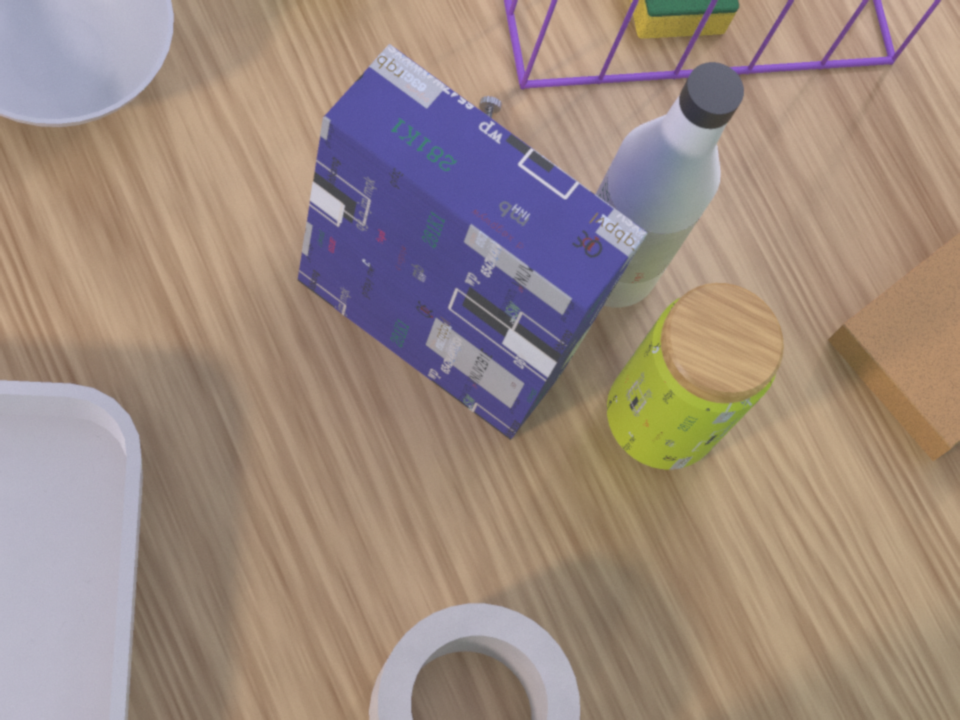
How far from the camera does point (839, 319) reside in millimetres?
1114

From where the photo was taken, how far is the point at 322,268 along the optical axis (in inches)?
40.23

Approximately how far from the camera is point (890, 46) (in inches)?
46.63

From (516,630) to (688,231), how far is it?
0.25 meters

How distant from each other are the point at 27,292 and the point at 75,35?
0.17m

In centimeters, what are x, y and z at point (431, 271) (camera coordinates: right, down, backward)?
(-2.6, -4.7, -92.8)

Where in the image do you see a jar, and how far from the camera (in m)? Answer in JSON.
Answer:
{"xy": [695, 375], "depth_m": 0.933}

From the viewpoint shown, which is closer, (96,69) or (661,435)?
(661,435)

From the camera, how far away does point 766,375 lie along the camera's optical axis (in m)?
0.94

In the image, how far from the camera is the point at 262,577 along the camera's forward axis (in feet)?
3.27

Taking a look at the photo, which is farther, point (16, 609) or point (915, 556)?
point (915, 556)

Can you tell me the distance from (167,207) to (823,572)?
460 mm

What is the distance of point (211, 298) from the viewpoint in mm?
1051

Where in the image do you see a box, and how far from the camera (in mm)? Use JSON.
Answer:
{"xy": [457, 241], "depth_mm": 880}

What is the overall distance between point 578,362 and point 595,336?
0.02 metres

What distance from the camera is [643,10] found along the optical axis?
114.2 centimetres

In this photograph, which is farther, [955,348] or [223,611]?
[955,348]

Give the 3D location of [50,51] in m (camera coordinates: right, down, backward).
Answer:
(-0.269, -0.193, -1.085)

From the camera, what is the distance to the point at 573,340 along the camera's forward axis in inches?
36.38
